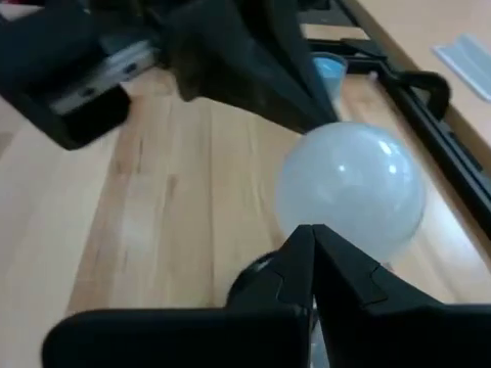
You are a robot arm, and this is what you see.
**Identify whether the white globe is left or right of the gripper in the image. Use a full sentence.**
To line up with the white globe, the gripper must shift right.

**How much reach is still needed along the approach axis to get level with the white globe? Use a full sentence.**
Moving straight along its axis, the tool tip reaches the level of the white globe after 16 millimeters.

